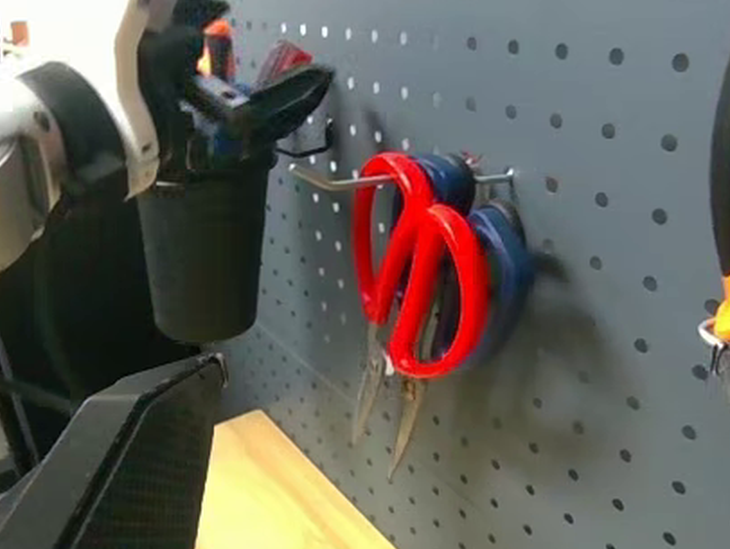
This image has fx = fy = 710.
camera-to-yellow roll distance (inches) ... yellow roll not found
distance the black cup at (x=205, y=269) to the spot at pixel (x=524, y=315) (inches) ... 7.3
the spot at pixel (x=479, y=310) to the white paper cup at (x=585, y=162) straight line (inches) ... no white paper cup in view
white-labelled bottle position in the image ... white-labelled bottle not found
